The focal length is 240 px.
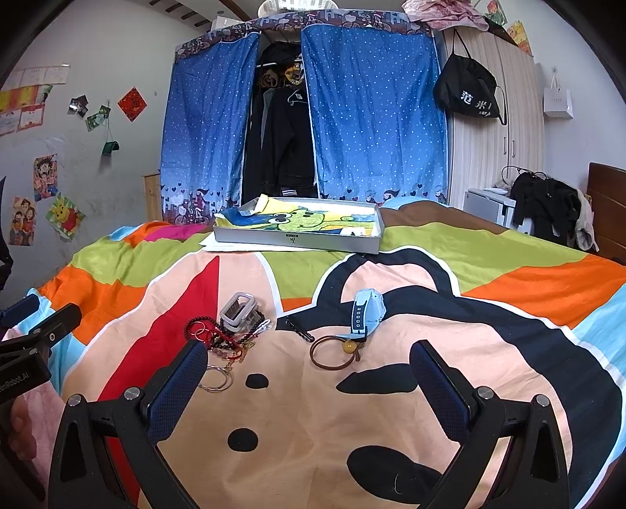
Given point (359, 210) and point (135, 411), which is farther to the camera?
point (359, 210)

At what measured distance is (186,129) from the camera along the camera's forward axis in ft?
3.724

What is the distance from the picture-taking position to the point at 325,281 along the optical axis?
0.403 metres

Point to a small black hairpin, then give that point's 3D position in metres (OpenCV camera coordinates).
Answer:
[299, 330], at (-0.015, 0.087, 0.352)

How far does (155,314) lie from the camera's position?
1.130 ft

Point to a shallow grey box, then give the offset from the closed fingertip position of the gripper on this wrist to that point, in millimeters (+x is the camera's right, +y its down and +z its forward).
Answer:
(297, 239), offset (-22, -98, 319)

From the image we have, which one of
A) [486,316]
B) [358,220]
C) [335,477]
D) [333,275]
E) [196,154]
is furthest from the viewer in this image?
[196,154]

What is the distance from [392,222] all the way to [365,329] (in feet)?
1.079

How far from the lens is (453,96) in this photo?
0.726 meters

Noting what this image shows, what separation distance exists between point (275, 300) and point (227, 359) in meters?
0.132

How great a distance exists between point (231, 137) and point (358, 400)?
127.8 cm

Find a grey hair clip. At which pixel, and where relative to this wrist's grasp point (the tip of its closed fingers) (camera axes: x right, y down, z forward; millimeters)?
(237, 307), offset (-115, 20, 238)

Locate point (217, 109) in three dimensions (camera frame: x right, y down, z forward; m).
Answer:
(-0.500, -0.890, 1.028)

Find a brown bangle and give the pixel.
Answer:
[333,352]

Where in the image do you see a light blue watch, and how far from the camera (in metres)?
[364, 313], 0.319 metres

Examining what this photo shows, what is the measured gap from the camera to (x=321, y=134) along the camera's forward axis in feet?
3.323

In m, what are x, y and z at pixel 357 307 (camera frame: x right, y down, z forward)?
(0.067, 0.049, 0.330)

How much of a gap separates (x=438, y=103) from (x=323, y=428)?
131.7 centimetres

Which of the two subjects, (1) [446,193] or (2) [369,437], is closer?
(2) [369,437]

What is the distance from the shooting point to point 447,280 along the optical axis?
38.4 cm

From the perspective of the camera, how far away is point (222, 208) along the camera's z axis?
1230 mm

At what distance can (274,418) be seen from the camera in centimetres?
20.5
